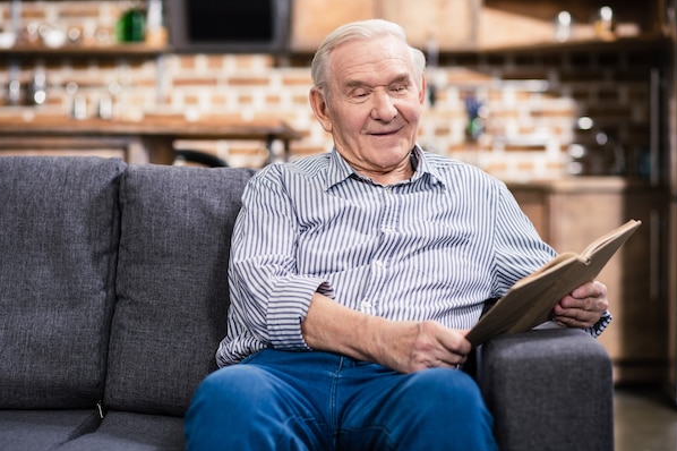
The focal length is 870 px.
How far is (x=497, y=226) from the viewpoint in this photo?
1.90 m

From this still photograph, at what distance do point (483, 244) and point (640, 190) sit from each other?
2399 millimetres

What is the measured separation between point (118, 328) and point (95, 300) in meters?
0.08

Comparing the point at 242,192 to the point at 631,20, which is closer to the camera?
the point at 242,192

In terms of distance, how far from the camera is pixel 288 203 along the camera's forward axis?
5.96 ft

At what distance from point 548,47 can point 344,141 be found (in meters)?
2.86

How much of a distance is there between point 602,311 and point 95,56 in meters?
4.09

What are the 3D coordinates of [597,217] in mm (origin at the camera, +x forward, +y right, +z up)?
(4007, 1195, 39)

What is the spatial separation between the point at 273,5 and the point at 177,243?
11.3 ft

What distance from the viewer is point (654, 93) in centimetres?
407

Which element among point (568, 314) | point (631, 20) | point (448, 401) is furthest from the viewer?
point (631, 20)

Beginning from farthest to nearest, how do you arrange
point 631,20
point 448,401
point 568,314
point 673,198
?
1. point 631,20
2. point 673,198
3. point 568,314
4. point 448,401

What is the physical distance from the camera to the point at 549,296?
1.53 metres

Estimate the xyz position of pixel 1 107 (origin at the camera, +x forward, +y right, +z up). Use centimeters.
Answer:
(510, -198, 70)

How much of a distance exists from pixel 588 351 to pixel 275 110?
3737 mm

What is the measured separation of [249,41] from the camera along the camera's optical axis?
501 centimetres

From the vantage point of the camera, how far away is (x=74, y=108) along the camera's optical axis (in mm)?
5036

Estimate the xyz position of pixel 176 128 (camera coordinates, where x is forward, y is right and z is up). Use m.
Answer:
(3.86, -0.72, 0.43)

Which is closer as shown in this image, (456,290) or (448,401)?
(448,401)

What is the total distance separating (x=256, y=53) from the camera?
4996mm

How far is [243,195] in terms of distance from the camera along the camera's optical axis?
1866 millimetres

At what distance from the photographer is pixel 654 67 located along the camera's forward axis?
4564 mm
